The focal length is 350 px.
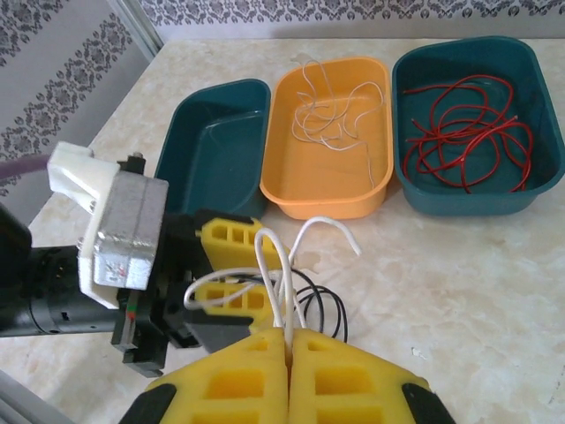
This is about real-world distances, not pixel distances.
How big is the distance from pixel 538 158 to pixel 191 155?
1.555ft

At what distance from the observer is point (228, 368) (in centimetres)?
7.1

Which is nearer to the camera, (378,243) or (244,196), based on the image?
(378,243)

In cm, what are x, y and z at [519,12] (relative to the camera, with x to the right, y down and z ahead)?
(33.6, -28.8, 48.8)

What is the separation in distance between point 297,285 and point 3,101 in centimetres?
59.8

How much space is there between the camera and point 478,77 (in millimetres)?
479

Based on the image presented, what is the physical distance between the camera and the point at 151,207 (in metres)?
0.154

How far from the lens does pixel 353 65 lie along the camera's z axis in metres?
0.502

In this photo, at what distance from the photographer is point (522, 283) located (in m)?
0.354

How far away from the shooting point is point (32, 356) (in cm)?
47.7

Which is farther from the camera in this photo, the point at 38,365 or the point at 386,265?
the point at 38,365

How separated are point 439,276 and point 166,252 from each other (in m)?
0.303

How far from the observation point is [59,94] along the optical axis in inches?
26.36

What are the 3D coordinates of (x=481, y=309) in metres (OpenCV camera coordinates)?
(0.204, 0.096, 0.354)

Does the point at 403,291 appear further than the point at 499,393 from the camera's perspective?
Yes

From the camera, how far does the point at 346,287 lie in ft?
1.326

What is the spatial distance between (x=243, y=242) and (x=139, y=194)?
85 mm
